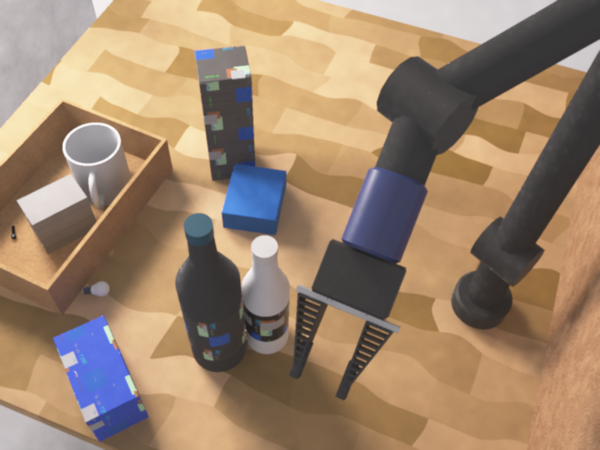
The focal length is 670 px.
Compared with the point at (509, 224), is the box at (226, 108) farther from the camera? Return JSON.

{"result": true}

Find the distance between the bottle at (265, 298) and the camera. In centimetres, please. Return JSON.

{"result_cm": 80.6}

How far does the point at (108, 53) lie from the point of view of this shot, in centimetres? Return JSON.

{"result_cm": 126.3}

Figure out whether the point at (3, 116) or the mug at (102, 173) is nearer the camera. Return JSON.

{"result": "mug at (102, 173)"}

The point at (562, 268) vs the point at (516, 277), which is nearer the lens? Return JSON.

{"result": "point at (516, 277)"}

Find the depth of the point at (500, 46). In centimetres, please. Return JSON.

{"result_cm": 57.0}

Tell me how far into the scene the point at (590, 62) sits, measured from the camera. In centimetres, please. Return JSON.

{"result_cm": 218.9}

